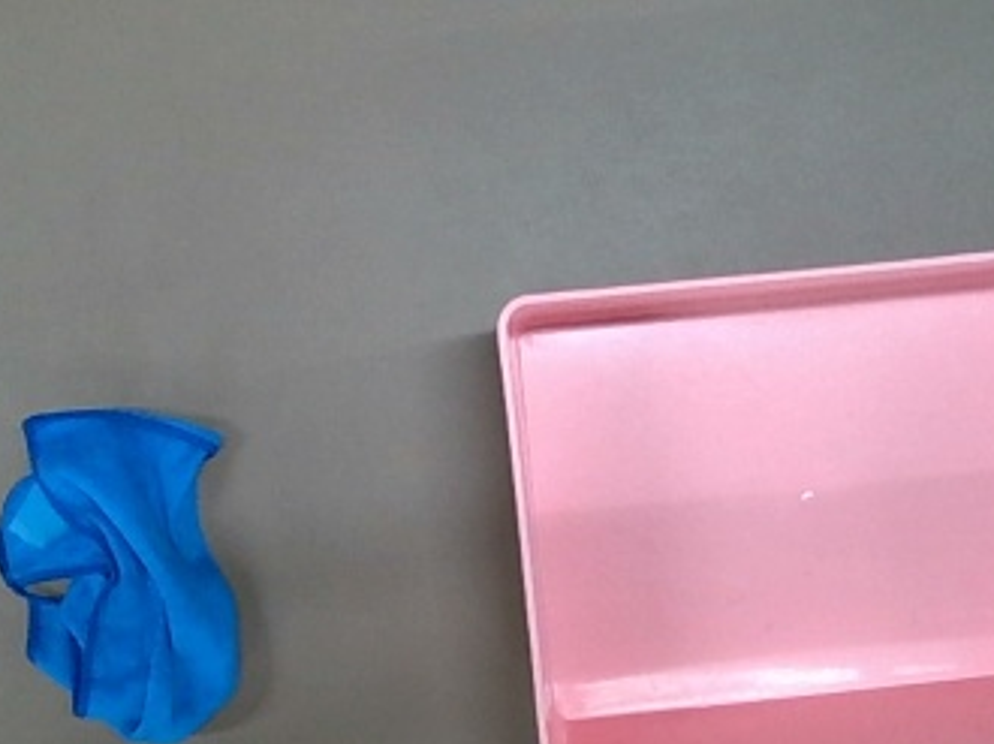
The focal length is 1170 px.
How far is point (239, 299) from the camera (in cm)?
61.6
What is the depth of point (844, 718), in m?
0.615
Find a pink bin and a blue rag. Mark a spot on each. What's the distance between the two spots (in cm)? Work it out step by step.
Pink bin: pixel (859, 519), depth: about 63.4 cm
Blue rag: pixel (97, 540), depth: about 61.6 cm
Gap across the image: about 40.9 cm
Depth gap = 63.4 - 61.6 = 1.8 cm
Total distance = sqrt(gap across the image^2 + depth gap^2) = sqrt(40.9^2 + 1.8^2) = 40.9 cm
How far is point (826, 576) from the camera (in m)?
0.639
